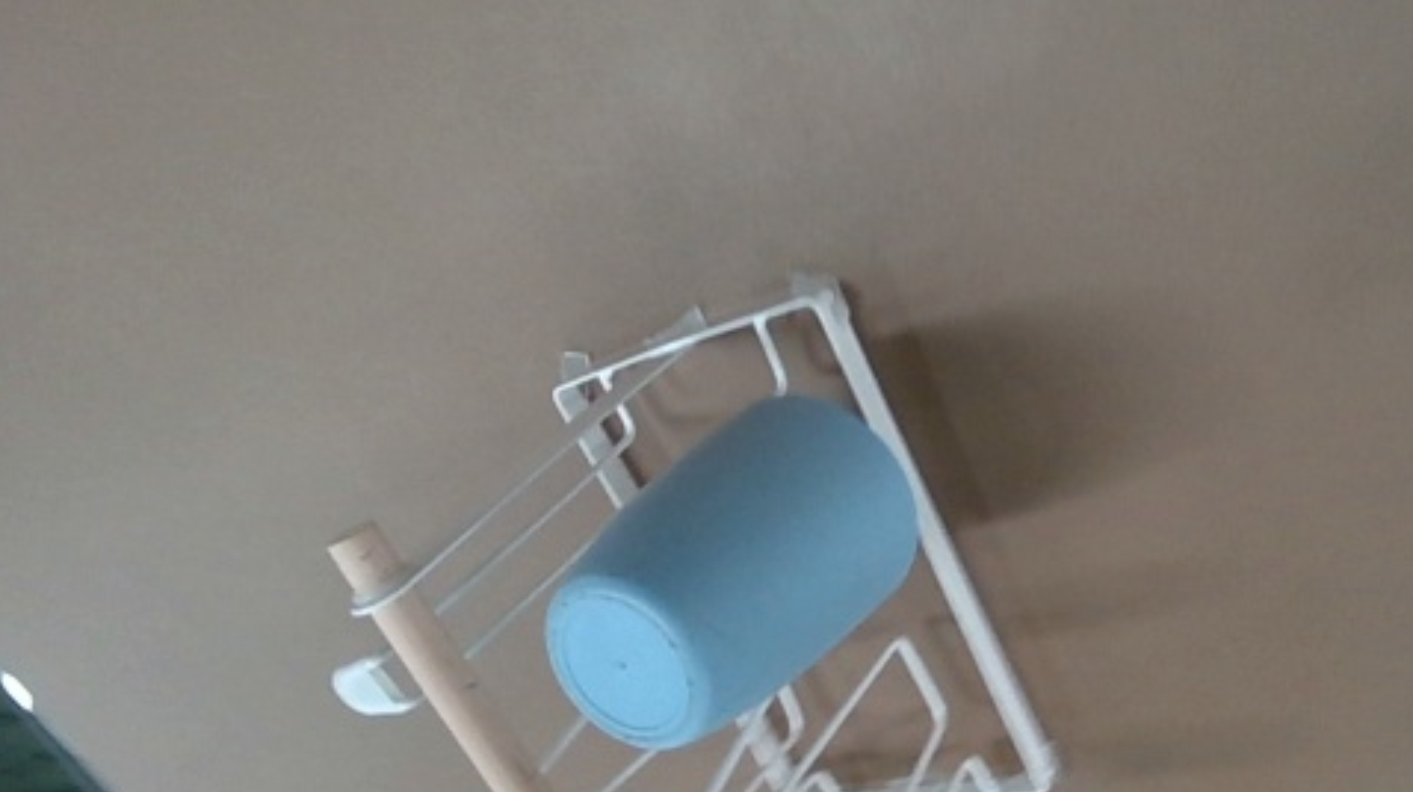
Looking at the white rack seen at x=778, y=775 and the light-blue tumbler seen at x=746, y=562, what sits nearer the lens is the light-blue tumbler.
Taking its longest dimension, the light-blue tumbler seen at x=746, y=562 measures about twelve centimetres.
Side to side, the width of the light-blue tumbler seen at x=746, y=562 is about seven centimetres.
